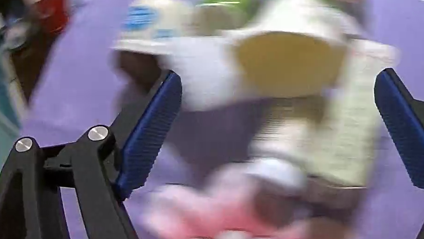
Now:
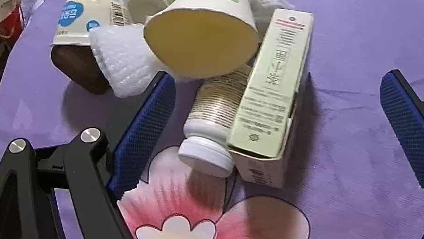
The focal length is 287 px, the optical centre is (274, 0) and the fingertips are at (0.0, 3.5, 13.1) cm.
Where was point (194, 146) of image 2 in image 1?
[267, 166]
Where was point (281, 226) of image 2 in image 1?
out of view
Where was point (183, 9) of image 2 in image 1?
[283, 32]
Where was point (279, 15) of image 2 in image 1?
[361, 46]
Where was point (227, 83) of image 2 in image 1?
[301, 106]
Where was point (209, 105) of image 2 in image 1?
[282, 127]
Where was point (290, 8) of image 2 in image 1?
[368, 37]
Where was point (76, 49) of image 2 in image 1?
[142, 56]
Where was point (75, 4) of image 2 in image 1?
[144, 10]
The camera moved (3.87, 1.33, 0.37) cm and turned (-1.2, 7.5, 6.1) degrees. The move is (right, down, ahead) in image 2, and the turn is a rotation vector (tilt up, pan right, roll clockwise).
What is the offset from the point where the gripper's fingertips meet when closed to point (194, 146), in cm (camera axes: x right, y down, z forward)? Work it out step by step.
Same point in image 1: (267, 166)
Lens distortion: too large to triangulate
Depth ≈ 16.6 cm
Right of the camera ≈ -5.2 cm
Down from the camera ≈ 9.5 cm
From the fingertips = (right, down, depth) - fingertips = (-5.2, 9.5, 16.6) - (0.0, 3.5, 13.1) = (-5.2, 6.0, 3.5) cm
Between the fingers? no
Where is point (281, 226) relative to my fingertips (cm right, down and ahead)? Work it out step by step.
Same point in image 1: out of view, so can't triangulate
Depth ≈ 15.3 cm
Right of the camera ≈ 0.5 cm
Down from the camera ≈ 15.5 cm
From the fingertips = (right, down, depth) - fingertips = (0.5, 15.5, 15.3) - (0.0, 3.5, 13.1) = (0.5, 12.0, 2.2) cm
Between the fingers? no
